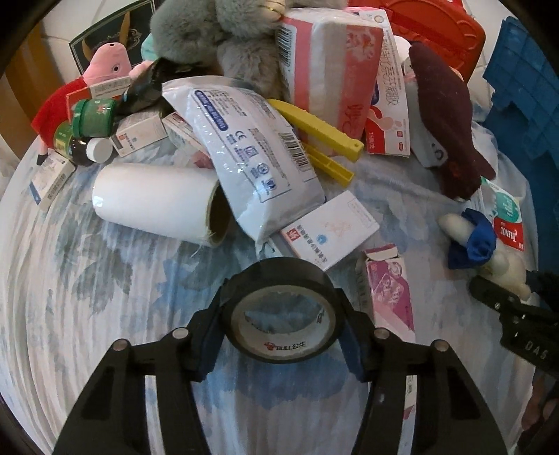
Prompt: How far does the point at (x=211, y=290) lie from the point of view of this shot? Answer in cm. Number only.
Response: 12.2

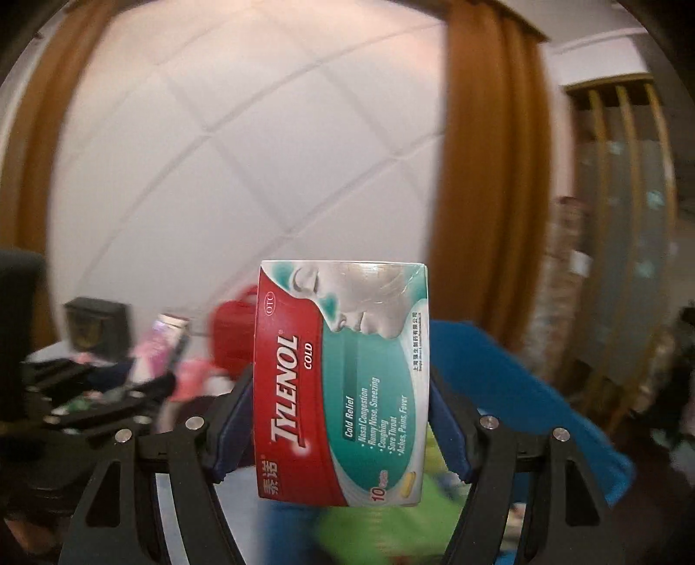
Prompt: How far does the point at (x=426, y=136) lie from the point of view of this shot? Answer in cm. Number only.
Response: 74.3

